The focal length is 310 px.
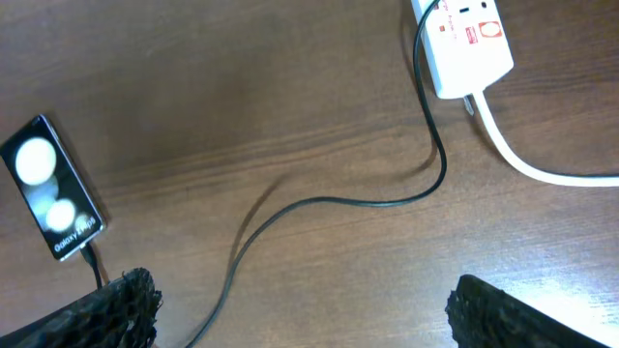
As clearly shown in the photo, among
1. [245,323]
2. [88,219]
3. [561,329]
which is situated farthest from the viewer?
[88,219]

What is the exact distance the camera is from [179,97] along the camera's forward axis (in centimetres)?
35.1

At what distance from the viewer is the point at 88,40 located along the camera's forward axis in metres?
0.383

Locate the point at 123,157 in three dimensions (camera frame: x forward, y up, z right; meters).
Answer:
(0.354, 0.018, -0.208)

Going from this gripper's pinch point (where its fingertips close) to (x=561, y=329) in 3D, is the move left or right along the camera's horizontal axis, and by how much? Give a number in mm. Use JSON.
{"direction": "right", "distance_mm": 51}

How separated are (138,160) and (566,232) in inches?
16.87

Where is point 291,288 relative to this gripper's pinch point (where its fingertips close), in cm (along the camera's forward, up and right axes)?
(21.2, -7.8, -1.5)

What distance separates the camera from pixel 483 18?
0.917 feet

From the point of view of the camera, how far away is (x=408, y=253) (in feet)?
0.960

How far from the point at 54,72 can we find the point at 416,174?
44.4 cm

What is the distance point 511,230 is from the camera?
28.1 centimetres

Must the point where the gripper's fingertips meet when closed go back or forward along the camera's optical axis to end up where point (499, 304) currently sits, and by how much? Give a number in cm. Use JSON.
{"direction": "back", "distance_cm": 2.1}

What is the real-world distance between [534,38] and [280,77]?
9.78 inches

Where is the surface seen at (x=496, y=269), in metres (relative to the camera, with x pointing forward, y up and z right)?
(0.279, -0.086, 0.170)

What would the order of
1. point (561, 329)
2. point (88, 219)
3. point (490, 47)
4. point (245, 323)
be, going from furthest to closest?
point (88, 219) > point (245, 323) > point (490, 47) > point (561, 329)

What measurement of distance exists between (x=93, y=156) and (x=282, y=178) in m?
0.228

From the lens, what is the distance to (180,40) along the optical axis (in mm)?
360

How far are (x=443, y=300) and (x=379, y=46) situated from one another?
0.826ft

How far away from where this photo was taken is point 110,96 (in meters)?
0.367

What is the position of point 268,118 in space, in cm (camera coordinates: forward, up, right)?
(33.0, 5.8, -4.0)

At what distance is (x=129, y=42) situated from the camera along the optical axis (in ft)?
1.220

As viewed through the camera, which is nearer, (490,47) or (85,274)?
(490,47)

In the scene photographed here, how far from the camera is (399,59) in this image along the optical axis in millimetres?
314

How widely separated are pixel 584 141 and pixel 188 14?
42.6 cm

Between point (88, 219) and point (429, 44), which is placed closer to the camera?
point (429, 44)

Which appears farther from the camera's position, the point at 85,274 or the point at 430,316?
the point at 85,274

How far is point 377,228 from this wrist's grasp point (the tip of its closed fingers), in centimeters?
21.6
